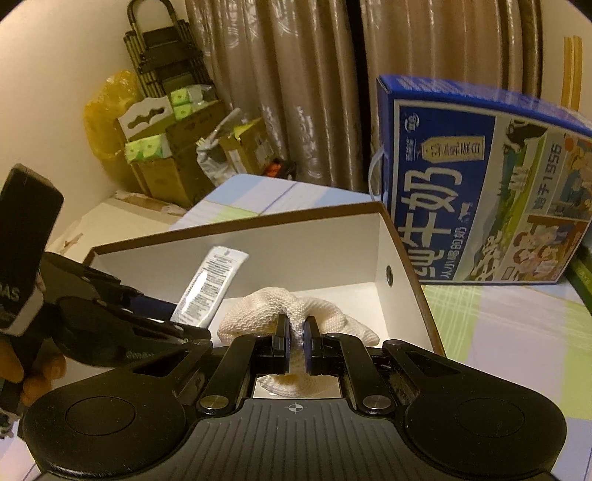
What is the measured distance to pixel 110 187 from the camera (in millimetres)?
1373

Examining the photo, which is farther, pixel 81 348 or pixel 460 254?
pixel 460 254

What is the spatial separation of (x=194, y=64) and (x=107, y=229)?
1.216m

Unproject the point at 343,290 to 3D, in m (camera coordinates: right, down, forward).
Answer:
(0.057, 0.042, 0.326)

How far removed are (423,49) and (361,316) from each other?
1157mm

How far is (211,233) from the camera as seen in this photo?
0.875ft

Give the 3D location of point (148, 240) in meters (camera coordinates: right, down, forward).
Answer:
(-0.161, -0.017, 0.271)

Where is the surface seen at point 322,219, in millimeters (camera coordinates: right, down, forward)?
(25, -34, 259)

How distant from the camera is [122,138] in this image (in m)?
1.077

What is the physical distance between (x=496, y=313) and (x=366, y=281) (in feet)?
0.566

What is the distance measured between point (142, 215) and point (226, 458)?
4.263 feet

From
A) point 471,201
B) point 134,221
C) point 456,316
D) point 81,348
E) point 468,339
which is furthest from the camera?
point 134,221

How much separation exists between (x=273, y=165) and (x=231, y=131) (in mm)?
229

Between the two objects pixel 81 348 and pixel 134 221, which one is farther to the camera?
pixel 134 221

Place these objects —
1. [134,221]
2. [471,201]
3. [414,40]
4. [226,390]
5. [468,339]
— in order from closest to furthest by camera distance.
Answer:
1. [226,390]
2. [471,201]
3. [468,339]
4. [414,40]
5. [134,221]

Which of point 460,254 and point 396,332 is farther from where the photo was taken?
point 460,254

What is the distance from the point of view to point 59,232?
1167 mm

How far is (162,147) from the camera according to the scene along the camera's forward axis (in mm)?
899

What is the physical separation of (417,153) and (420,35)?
43.02 inches

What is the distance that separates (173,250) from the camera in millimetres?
280

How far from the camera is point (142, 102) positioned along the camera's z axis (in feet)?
3.579

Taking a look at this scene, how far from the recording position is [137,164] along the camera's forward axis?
1.106 m

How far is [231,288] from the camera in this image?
1.073ft
